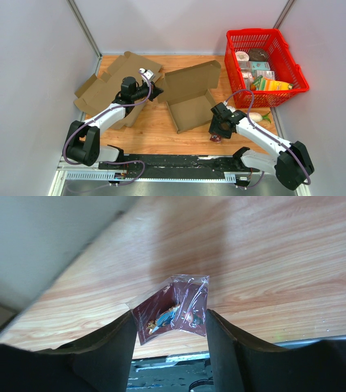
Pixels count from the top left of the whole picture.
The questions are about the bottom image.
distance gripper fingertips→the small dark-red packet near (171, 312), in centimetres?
0.8 centimetres
